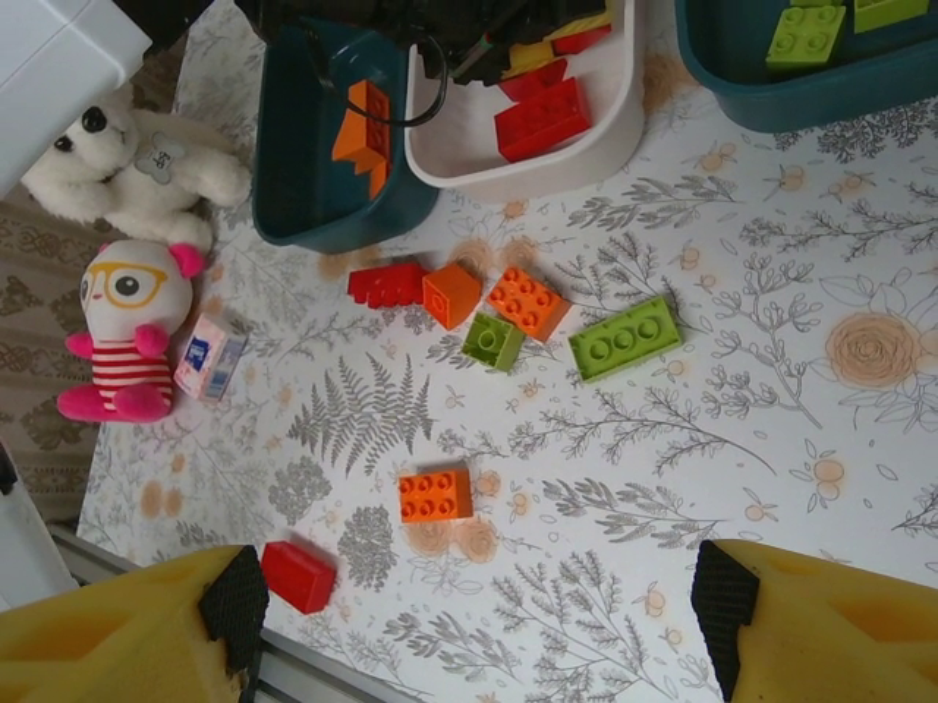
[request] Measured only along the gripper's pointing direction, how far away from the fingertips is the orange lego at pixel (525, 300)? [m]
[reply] 0.289 m
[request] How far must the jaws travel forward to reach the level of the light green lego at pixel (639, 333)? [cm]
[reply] 24.7 cm
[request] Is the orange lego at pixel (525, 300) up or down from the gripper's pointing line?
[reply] down
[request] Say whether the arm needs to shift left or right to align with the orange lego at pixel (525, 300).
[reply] right
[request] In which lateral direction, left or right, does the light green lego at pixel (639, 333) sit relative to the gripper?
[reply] right
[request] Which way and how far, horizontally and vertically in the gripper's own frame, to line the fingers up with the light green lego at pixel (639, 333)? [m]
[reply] 0.101 m to the right and 0.064 m down
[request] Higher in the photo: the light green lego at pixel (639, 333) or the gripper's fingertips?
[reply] the light green lego at pixel (639, 333)
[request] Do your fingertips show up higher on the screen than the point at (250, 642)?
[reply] yes
